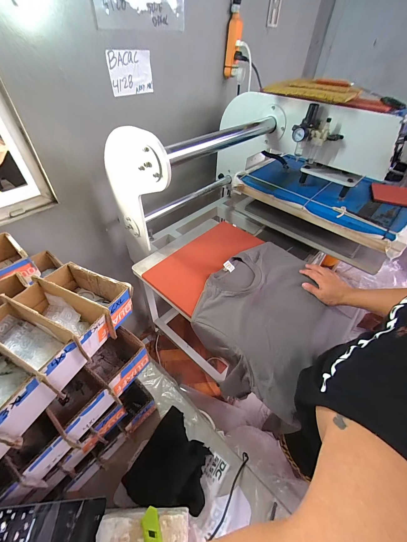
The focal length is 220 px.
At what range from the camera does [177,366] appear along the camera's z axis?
1.326 metres

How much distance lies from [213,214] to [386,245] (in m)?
0.755

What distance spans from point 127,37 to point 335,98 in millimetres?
629

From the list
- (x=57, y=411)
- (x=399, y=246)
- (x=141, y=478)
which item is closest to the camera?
(x=57, y=411)

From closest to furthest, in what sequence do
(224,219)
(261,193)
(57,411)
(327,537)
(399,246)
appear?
(327,537), (57,411), (399,246), (261,193), (224,219)

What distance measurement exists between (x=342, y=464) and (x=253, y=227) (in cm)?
101.4

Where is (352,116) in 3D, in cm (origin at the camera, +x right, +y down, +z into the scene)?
(43.9, -45.6, 65.2)

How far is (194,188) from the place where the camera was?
3.928ft

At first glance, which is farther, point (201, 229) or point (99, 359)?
point (201, 229)

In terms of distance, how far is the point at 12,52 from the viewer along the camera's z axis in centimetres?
47.6

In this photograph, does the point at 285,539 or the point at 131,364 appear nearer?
the point at 285,539

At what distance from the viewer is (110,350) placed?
1.541ft

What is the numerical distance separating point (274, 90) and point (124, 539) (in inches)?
43.30

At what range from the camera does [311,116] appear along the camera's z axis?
0.687m

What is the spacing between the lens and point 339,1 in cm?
115.9

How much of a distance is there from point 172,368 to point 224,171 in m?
1.108

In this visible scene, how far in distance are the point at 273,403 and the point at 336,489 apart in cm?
37.0

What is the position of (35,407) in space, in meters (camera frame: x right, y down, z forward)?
(-0.240, 0.196, 0.318)

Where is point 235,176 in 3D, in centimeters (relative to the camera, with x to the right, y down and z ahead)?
(12.5, -36.8, 86.4)

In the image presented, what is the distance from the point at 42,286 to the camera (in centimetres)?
41.2

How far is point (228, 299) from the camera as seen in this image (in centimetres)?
61.0

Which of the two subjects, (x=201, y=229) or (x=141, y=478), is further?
(x=201, y=229)

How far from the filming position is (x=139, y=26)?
661 millimetres
